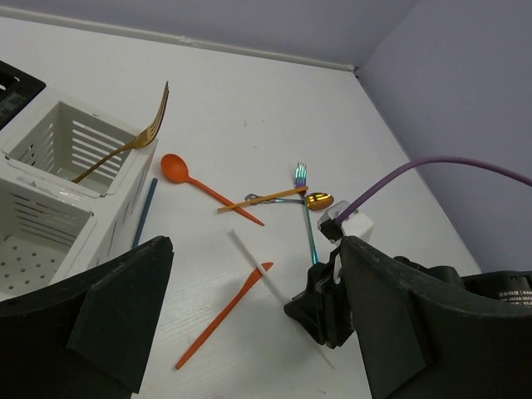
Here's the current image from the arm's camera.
1. To keep clear of the gold fork near x=150, y=129, which way should the gripper head, left or right, from the camera's view?
right
2. If this image were rotated 180 degrees, on which side of the gold fork near x=150, y=129 would the white caddy near x=41, y=216 be, left or right?
right
3. Which border of the frame, right or left, lies furthest from the white caddy near x=41, y=216?
right
